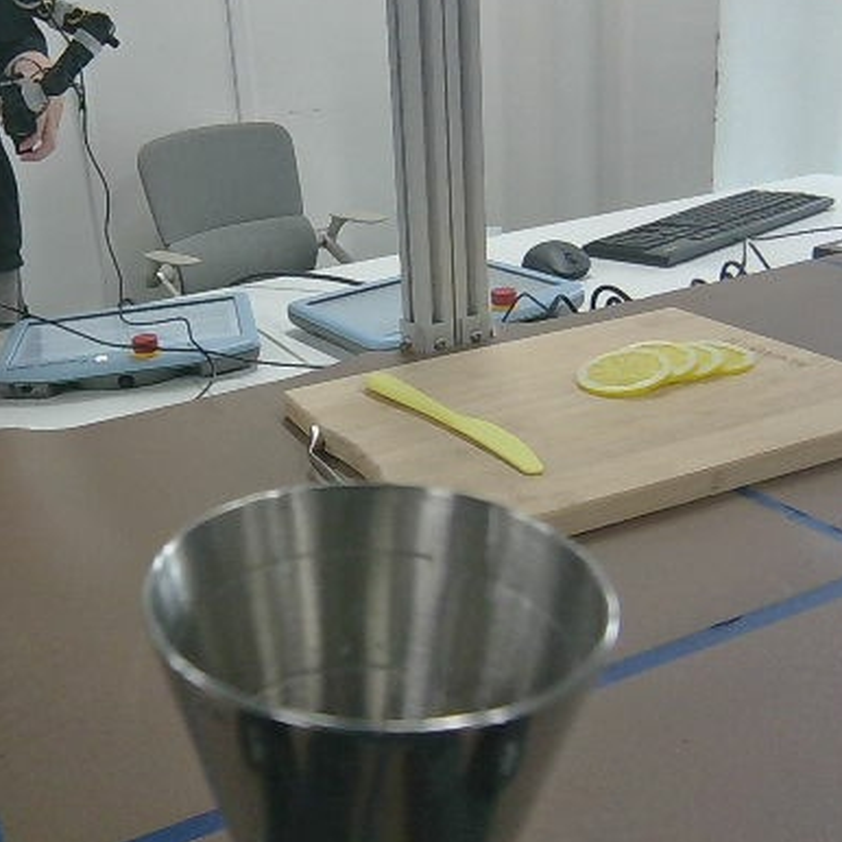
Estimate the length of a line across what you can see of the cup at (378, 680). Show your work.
Actual size ≈ 7.9 cm
Edge pixels: (171, 680), (592, 680)
Size in pixels = 592 - 171 = 421 px
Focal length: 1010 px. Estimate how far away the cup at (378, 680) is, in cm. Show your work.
Distance from the camera = focal length * actual size / size in pixels = 1010 * 7.9 / 421 = 19.0 cm
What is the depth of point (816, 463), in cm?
55.3
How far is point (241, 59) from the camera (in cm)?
264.4
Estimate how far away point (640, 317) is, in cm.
77.5
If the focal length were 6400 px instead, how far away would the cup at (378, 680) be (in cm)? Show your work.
Distance from the camera = focal length * actual size / size in pixels = 6400 * 7.9 / 421 = 120.1 cm
